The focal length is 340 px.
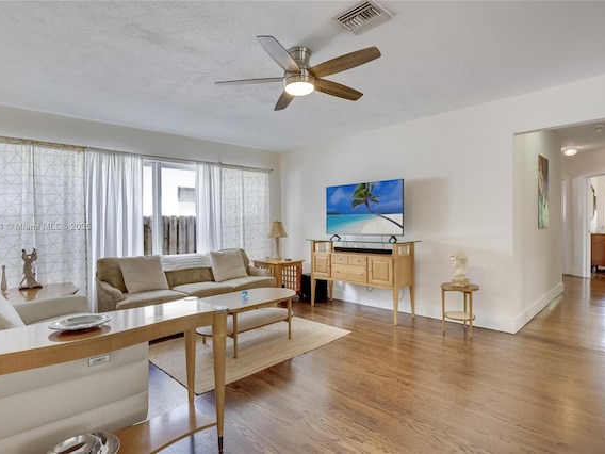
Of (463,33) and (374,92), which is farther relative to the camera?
(374,92)

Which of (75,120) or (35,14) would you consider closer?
(35,14)

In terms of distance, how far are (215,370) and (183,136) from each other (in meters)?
4.16

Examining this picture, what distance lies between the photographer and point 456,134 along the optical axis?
4.20 metres

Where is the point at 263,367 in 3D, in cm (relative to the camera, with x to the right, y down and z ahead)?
(-35, 124, 297)

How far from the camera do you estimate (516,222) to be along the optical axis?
3.86m

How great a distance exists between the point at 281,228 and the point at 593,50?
4336 millimetres

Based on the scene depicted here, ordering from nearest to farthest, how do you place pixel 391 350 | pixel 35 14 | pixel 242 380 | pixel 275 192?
pixel 35 14 < pixel 242 380 < pixel 391 350 < pixel 275 192

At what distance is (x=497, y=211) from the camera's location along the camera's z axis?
389 centimetres

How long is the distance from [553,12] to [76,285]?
520 centimetres

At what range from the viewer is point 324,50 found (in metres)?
2.58

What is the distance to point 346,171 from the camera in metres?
5.39

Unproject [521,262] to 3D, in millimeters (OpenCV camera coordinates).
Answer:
(2574, 420, 4008)

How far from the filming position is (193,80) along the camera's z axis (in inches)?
121

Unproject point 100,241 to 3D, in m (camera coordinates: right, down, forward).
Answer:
(-2.60, 0.18, 4.25)

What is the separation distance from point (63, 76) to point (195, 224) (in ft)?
8.83

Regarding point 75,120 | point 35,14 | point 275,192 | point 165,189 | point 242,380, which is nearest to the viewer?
point 35,14

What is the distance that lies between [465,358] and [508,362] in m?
0.34

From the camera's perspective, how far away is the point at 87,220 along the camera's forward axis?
4.16 m

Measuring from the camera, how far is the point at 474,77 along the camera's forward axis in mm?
3173

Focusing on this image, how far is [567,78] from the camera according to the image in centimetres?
323

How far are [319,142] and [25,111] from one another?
13.1 ft

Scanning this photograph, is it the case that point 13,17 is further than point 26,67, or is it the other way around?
point 26,67
